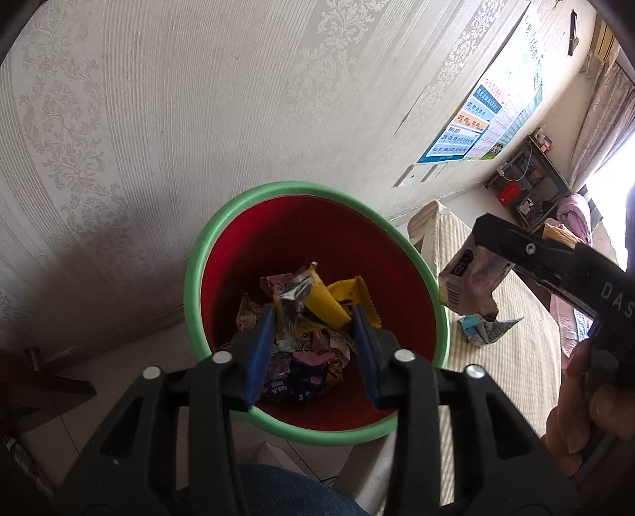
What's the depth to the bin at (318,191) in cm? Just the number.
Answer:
25.4
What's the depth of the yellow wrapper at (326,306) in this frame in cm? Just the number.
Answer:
11.0
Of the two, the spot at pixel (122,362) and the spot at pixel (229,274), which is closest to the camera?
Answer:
spot at pixel (229,274)
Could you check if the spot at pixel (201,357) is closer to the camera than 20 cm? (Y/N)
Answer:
Y
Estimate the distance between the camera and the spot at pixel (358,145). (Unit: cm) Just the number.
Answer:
38.2
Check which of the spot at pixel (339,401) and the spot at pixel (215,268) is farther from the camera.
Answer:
spot at pixel (339,401)
